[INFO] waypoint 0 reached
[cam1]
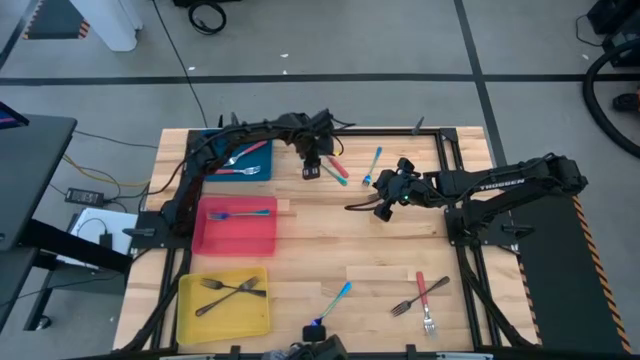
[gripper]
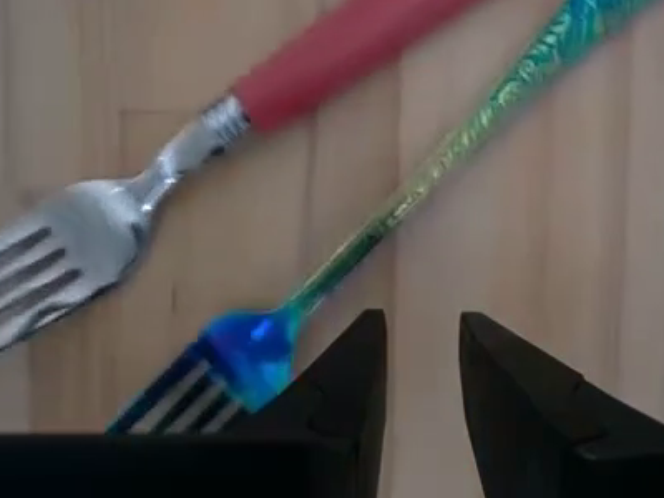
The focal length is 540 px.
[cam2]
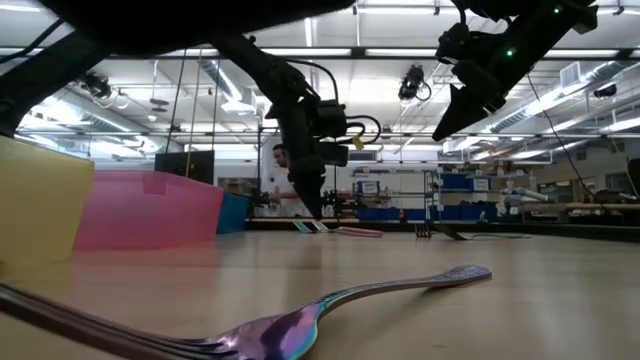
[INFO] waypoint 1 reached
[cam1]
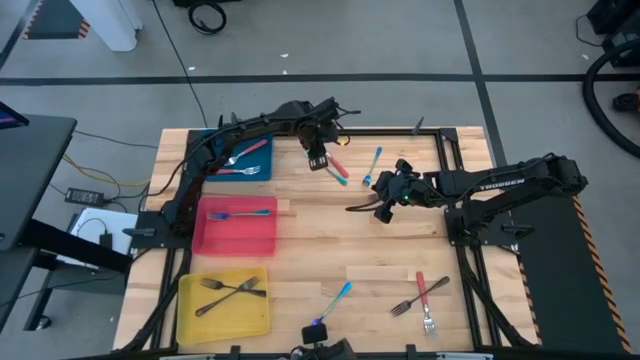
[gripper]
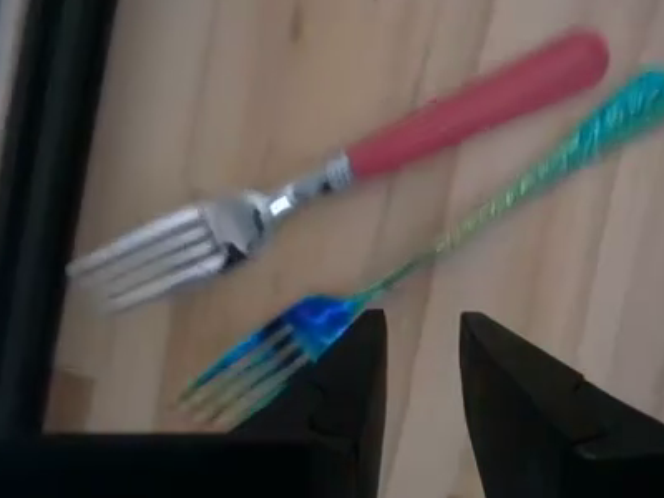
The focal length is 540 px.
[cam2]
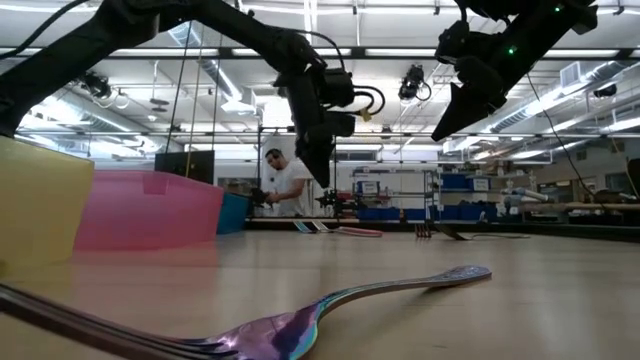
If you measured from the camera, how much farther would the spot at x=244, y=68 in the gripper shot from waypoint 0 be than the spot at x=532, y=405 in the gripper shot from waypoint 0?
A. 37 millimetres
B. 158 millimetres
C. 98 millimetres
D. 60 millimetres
D. 60 millimetres

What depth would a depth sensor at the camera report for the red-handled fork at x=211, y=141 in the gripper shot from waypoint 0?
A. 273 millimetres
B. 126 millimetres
B. 126 millimetres

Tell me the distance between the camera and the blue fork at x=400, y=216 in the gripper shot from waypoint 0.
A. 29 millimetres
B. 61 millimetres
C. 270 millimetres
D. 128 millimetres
D. 128 millimetres

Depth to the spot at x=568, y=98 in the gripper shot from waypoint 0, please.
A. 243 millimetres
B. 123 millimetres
B. 123 millimetres

